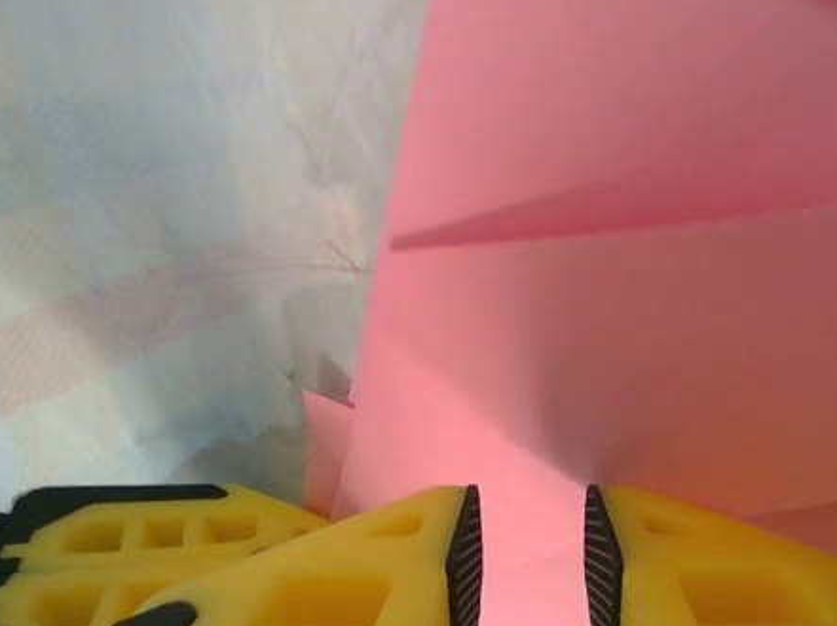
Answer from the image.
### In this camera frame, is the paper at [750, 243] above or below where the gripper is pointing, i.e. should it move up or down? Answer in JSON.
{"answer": "up"}

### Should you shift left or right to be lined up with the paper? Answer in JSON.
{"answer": "right"}

